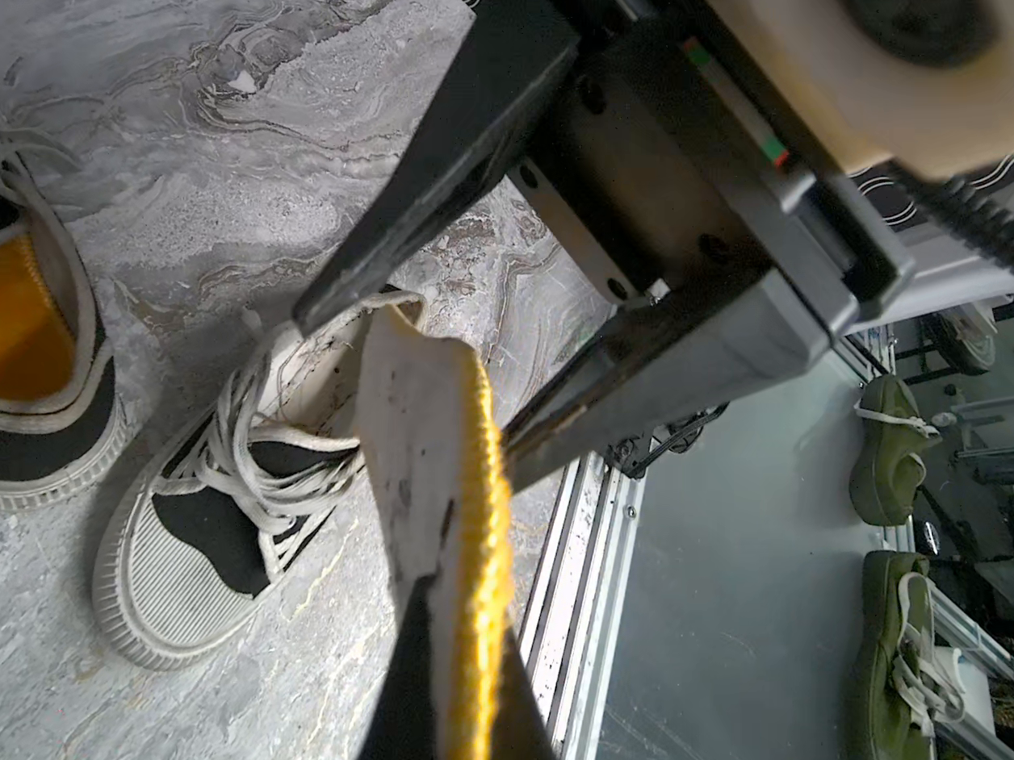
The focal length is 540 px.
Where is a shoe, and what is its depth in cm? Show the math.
Position in the image: (225, 508)
Endpoints: (197, 417), (327, 518)
Apparent span = sqrt((327 - 197)**2 + (518 - 417)**2) = 165 px
Actual span ~ 9.0 cm
Depth = focal length * actual span / apparent span = 540 * 9.0 / 165 = 29.5 cm
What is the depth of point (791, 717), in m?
0.52
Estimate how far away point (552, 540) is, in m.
0.45
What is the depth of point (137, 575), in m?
0.27
